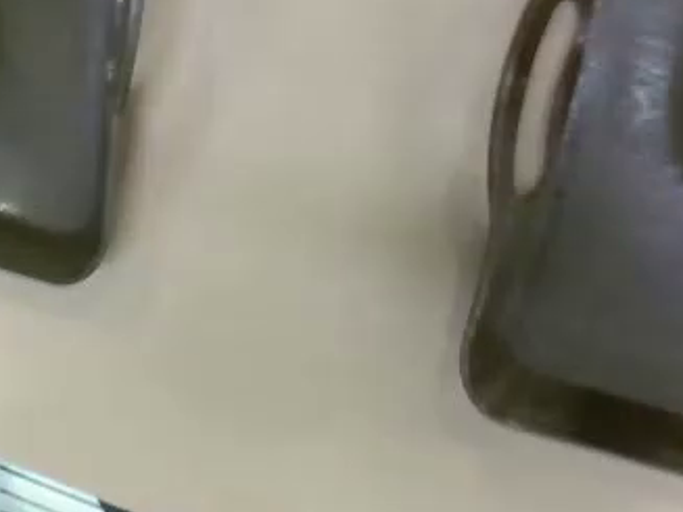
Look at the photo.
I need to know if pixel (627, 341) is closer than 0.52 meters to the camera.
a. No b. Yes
b.
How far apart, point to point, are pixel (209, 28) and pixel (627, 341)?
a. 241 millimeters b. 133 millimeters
a.
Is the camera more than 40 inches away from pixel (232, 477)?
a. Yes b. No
b.
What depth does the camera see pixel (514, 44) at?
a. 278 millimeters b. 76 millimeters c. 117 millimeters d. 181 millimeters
a.
